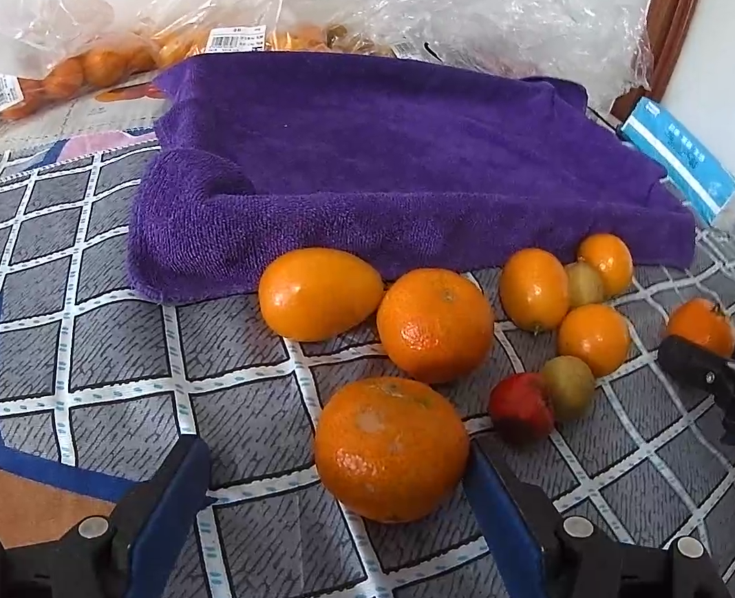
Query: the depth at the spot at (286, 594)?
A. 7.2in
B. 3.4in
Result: B.
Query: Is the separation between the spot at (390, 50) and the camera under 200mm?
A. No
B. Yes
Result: A.
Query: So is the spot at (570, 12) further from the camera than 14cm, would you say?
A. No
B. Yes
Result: B.
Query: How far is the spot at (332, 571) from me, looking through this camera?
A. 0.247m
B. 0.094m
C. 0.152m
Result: B.
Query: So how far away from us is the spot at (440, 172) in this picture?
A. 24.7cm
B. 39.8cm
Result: A.
